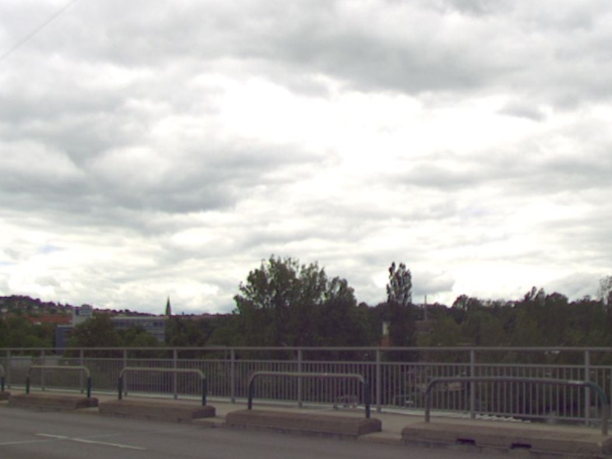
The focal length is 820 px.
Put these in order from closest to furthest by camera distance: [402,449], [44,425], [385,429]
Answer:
[402,449], [385,429], [44,425]

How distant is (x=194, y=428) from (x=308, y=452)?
421 cm

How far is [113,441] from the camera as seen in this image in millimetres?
12435

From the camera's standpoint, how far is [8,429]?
14076 mm

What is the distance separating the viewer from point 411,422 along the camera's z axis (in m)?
14.1

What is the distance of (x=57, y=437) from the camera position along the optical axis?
12938mm

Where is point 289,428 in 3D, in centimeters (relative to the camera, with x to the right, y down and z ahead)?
(-27, 335, 1392)

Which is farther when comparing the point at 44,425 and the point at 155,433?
the point at 44,425

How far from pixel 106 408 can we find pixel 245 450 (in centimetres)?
746

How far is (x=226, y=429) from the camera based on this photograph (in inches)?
565

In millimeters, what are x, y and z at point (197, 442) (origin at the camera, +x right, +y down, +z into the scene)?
(-1638, 3152, 12354)

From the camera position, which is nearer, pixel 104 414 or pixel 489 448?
pixel 489 448

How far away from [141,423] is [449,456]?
7.12m

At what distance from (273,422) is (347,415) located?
1.90 m

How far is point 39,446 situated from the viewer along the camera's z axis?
1165cm

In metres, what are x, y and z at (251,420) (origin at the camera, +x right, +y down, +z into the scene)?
(-0.98, 3.34, 14.56)

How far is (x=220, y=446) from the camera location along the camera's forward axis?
11668 mm

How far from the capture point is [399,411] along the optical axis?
680 inches

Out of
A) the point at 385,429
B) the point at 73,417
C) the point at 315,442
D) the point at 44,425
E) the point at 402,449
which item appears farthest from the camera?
the point at 73,417

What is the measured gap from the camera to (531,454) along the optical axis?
10.6 m

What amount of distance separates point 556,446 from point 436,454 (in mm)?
1600

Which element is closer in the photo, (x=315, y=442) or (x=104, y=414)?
(x=315, y=442)

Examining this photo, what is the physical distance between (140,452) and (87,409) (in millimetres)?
7839
